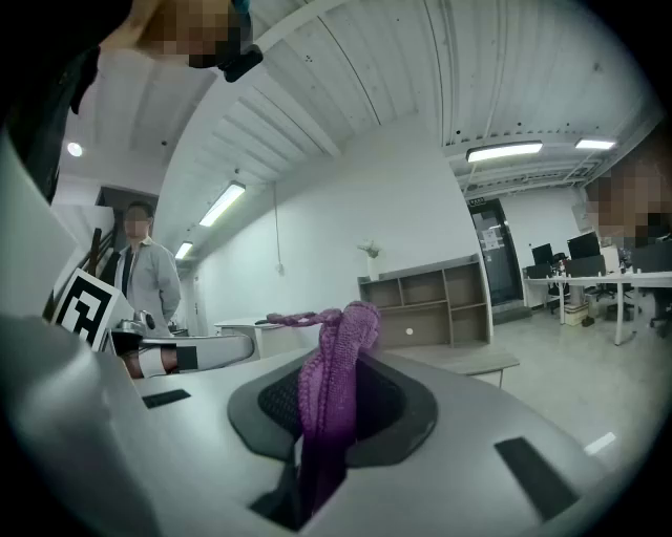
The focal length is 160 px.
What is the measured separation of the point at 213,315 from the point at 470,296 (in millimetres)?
4060

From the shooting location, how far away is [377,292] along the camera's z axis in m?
1.268

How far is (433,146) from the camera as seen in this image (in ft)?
3.533

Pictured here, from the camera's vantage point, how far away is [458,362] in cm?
63.9

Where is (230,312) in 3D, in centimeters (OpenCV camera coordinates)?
(-182.8, 75.2, 239.0)

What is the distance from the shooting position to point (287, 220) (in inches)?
71.53

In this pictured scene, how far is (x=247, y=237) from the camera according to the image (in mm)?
2224

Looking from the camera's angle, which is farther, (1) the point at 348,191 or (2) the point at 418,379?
(1) the point at 348,191

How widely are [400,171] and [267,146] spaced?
4.756ft

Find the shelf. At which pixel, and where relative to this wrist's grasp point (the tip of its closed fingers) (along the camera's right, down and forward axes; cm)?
(431, 303), offset (64.1, 18.3, 85.2)

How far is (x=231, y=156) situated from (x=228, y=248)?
5.374ft

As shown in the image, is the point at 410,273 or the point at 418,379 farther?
the point at 410,273

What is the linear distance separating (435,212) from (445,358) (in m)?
1.026

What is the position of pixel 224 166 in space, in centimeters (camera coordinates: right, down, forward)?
(-135.7, -124.0, 148.1)

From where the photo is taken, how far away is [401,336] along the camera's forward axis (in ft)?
3.750

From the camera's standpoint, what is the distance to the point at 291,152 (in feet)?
5.304

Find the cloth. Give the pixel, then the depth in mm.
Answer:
(334, 379), 84 mm

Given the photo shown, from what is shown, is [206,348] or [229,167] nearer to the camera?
[206,348]

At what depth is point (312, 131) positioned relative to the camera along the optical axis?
1178mm
